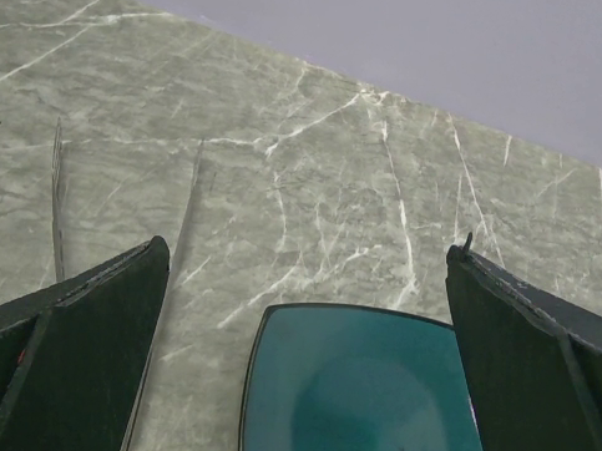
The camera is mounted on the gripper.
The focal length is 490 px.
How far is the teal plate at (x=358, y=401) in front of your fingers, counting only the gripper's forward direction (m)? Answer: 0.025
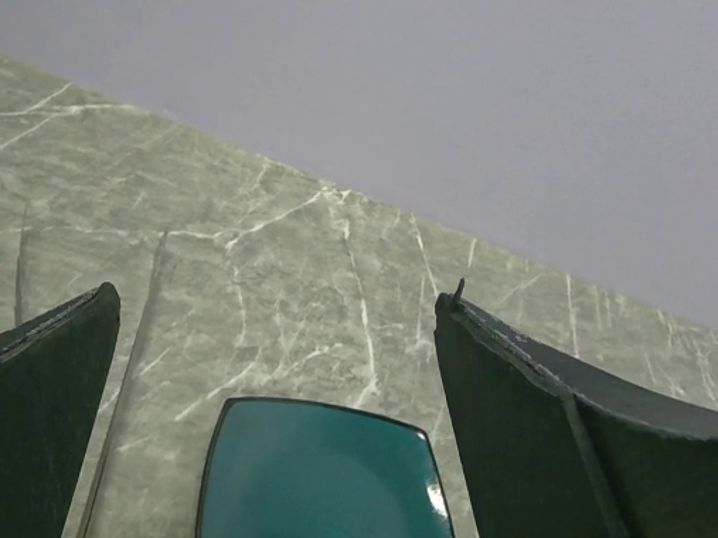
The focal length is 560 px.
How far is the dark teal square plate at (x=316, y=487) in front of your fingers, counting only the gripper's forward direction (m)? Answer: 0.028
